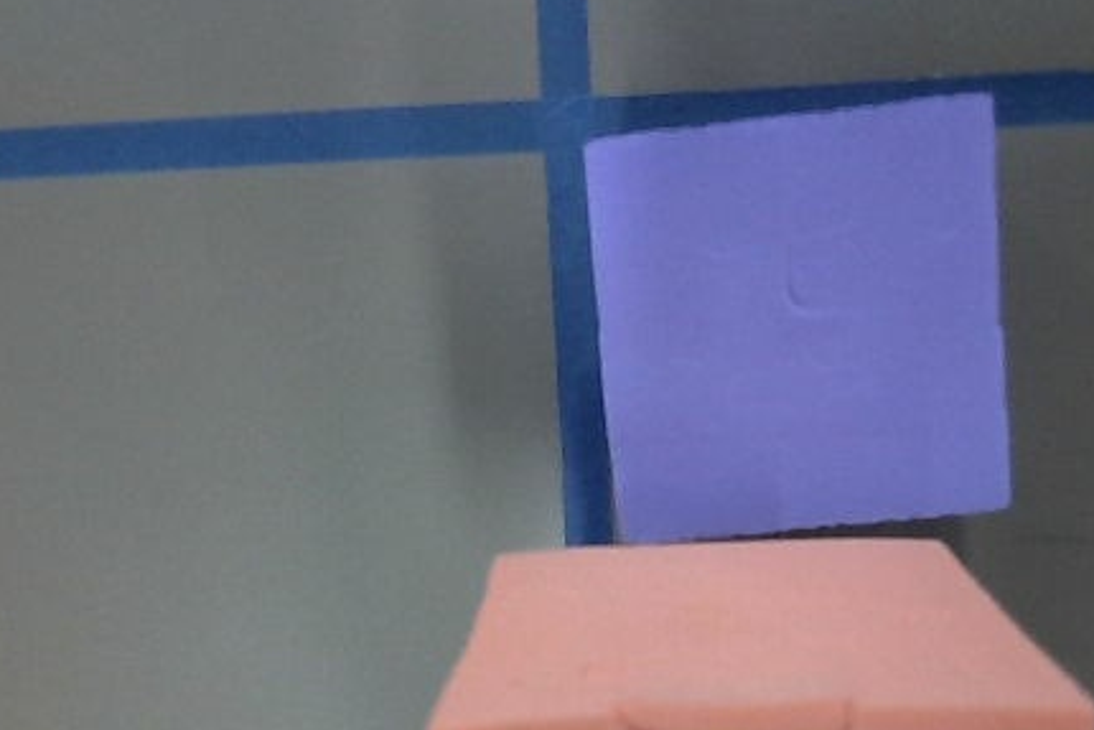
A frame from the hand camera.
Prompt: Width of the purple block greater than 3 centimetres?
Response: yes

